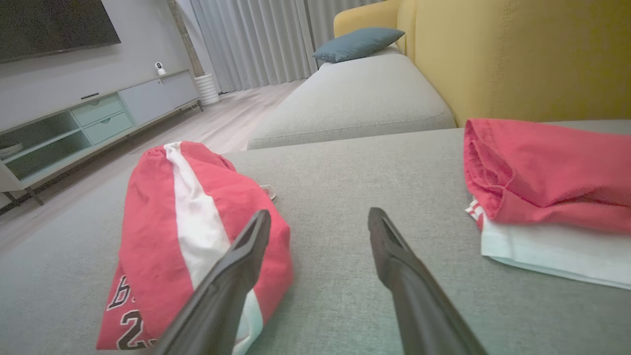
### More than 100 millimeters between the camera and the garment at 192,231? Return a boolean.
True

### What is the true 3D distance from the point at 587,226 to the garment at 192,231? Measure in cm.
27.9 centimeters.

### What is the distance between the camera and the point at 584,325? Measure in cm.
13.1 centimeters.

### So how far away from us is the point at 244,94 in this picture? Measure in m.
3.437 meters.

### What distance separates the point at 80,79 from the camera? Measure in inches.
80.4 inches.

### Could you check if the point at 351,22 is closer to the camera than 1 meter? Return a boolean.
False

